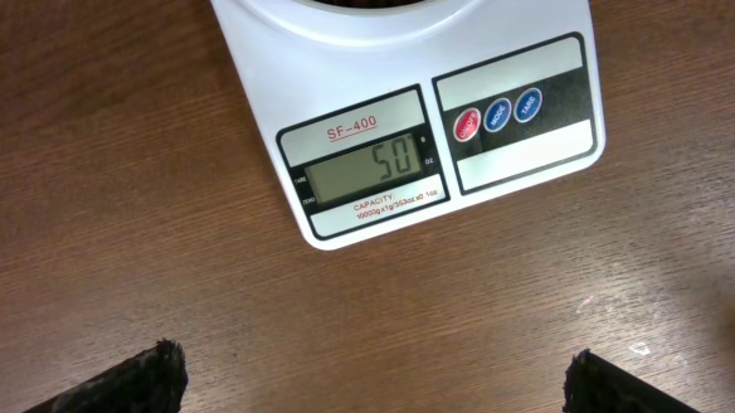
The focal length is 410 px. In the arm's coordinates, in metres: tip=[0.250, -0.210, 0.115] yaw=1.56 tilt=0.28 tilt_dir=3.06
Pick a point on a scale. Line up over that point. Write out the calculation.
Scale: at (426, 100)
Going straight down, the gripper lands at: (376, 248)
Gap right in the image ≈ 0.021 m
Gap up in the image ≈ 0.073 m
Image right, in the arm's axes = (cos(yaw), sin(yaw)) = (cos(1.56), sin(1.56)) = (0.011, 1.000)
Image up, in the arm's axes = (-sin(yaw), cos(yaw)) = (-1.000, 0.011)
Move = gap right * image right + gap up * image up = 0.021 * (0.011, 1.000) + 0.073 * (-1.000, 0.011) = (-0.073, 0.022) m
Target = tip + move = (0.250, -0.210) + (-0.073, 0.022) = (0.177, -0.188) m
Length of the move = sqrt((-0.073)^2 + 0.022^2) = 0.076 m
Already lined up (within 0.02 m)? 0.076 >= 0.02, so no
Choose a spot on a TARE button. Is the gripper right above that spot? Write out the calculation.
TARE button: at (499, 112)
Going straight down, the gripper lands at: (376, 248)
Gap right in the image ≈ 0.055 m
Gap up in the image ≈ 0.069 m
Image right, in the arm's axes = (cos(yaw), sin(yaw)) = (cos(1.56), sin(1.56)) = (0.011, 1.000)
Image up, in the arm's axes = (-sin(yaw), cos(yaw)) = (-1.000, 0.011)
Move = gap right * image right + gap up * image up = 0.055 * (0.011, 1.000) + 0.069 * (-1.000, 0.011) = (-0.068, 0.056) m
Target = tip + move = (0.250, -0.210) + (-0.068, 0.056) = (0.182, -0.154) m
Length of the move = sqrt((-0.068)^2 + 0.056^2) = 0.088 m
Lined up (within 0.02 m)? 0.088 >= 0.02, so no
